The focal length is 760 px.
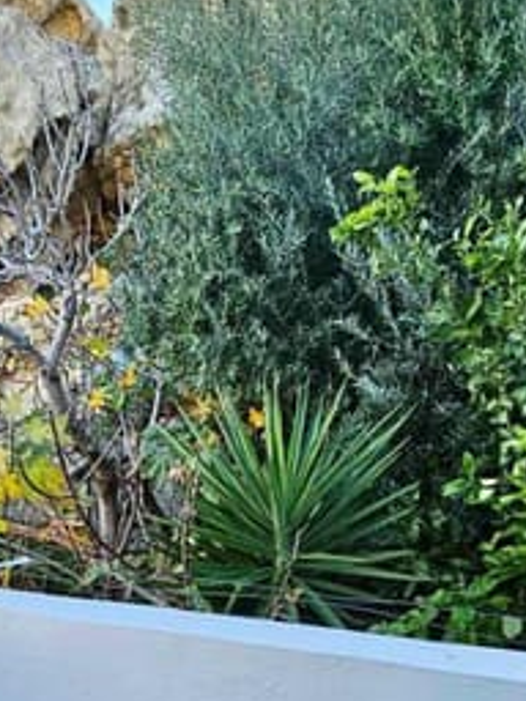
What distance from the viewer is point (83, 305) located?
2.97m

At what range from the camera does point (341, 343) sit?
2.83 meters

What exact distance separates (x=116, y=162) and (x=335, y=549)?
4.33 meters

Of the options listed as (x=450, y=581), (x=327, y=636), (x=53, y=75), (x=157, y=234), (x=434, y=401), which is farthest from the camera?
(x=53, y=75)

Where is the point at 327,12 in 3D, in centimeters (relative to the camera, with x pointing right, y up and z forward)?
(22, 119, 327)

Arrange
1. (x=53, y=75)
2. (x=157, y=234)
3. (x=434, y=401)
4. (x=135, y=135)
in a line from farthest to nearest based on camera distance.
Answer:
(x=53, y=75), (x=135, y=135), (x=157, y=234), (x=434, y=401)

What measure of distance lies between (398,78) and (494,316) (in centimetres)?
113

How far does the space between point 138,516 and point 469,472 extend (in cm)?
129

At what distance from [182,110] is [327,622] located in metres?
2.19

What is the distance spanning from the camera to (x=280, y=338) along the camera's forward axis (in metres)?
2.85

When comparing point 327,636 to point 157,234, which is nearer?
point 327,636

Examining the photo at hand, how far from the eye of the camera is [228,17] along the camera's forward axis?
3.51m

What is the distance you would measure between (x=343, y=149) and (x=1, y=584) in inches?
77.3

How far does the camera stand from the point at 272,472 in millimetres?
2188

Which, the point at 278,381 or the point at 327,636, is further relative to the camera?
the point at 278,381

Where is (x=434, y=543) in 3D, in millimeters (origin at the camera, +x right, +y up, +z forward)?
(561, -644, 2460)

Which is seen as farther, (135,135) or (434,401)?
(135,135)

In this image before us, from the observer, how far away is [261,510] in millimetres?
2159

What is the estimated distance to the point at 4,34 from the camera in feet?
23.9

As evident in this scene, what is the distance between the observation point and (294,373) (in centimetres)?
278

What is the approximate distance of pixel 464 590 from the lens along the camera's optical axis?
2.05 m

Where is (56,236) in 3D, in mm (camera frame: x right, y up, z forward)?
(-884, 443, 3362)

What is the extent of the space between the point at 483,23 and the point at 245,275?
1.05 m
